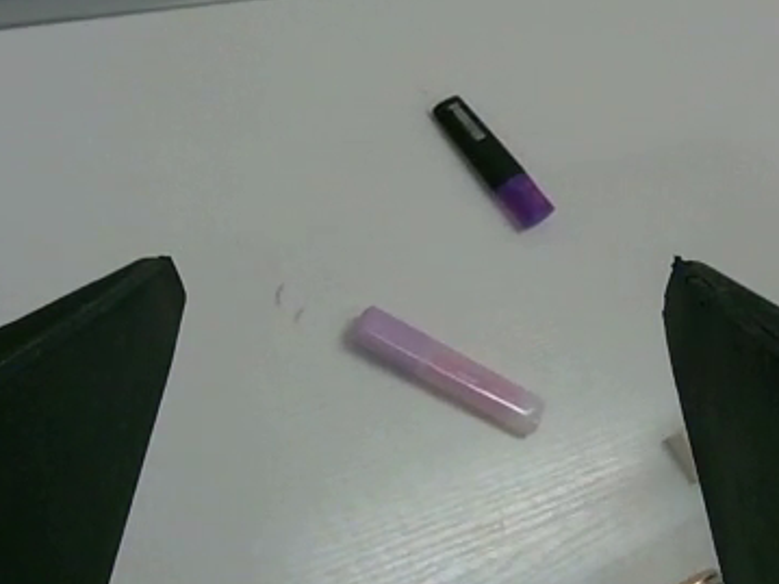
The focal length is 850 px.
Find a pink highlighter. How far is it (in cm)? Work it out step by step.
Pixel: (398, 346)
Opposite edges: (356, 322), (538, 422)
Size in the image = √((538 - 356)² + (422 - 322)²) = 208 px
Real size ≈ 12.0 cm
Distance = focal length × real size / size in the image = 850 × 12.0 / 208 = 49.0 cm
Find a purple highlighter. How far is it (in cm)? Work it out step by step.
Pixel: (491, 161)
Opposite edges: (442, 103), (539, 220)
Size in the image = √((539 - 442)² + (220 - 103)²) = 152 px
Real size ≈ 10.4 cm
Distance = focal length × real size / size in the image = 850 × 10.4 / 152 = 58.2 cm
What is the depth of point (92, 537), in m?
0.12
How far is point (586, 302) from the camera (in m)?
0.55
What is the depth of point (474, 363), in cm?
48.9
